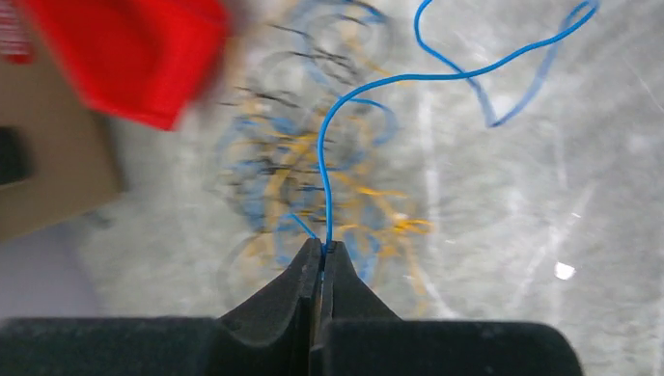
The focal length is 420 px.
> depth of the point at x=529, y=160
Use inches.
9.2 in
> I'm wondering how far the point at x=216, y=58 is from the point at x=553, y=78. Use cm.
26.2 cm
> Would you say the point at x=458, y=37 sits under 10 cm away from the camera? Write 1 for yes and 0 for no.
0
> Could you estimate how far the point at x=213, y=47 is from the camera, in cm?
31.6 cm
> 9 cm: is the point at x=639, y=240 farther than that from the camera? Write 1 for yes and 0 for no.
1
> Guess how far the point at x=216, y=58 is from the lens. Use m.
0.359 m
